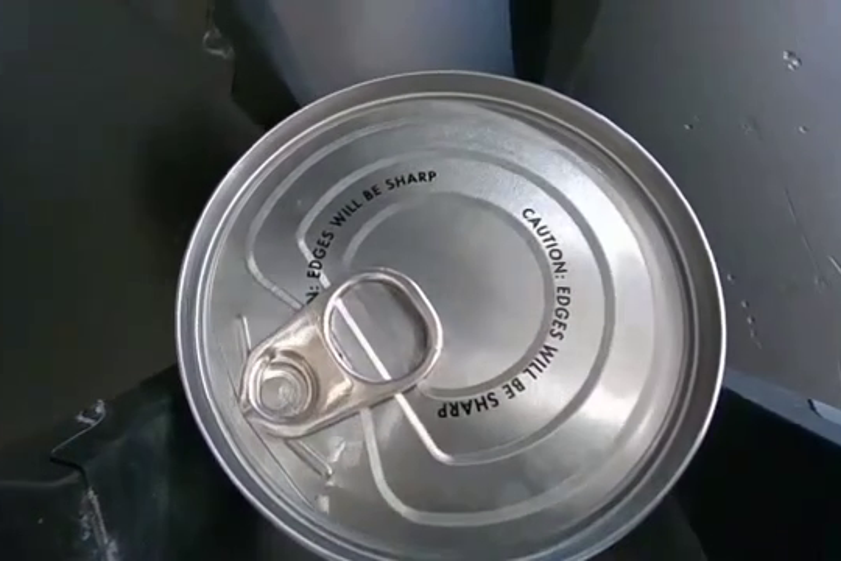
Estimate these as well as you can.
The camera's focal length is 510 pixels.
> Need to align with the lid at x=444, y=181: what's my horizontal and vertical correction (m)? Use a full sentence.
The sideways and vertical offset from the gripper's axis to the lid is 0.002 m left and 0.040 m up.
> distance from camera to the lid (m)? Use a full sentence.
In this image, the depth of the lid is roughly 0.091 m.
